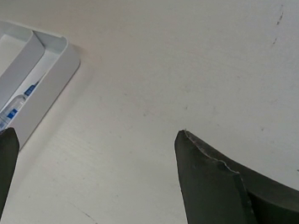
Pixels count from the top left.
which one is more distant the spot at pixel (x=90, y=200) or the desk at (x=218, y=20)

the desk at (x=218, y=20)

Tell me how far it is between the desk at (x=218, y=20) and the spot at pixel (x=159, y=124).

16.1 cm

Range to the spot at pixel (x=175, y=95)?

39.2 cm

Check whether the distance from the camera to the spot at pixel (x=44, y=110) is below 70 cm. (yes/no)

yes

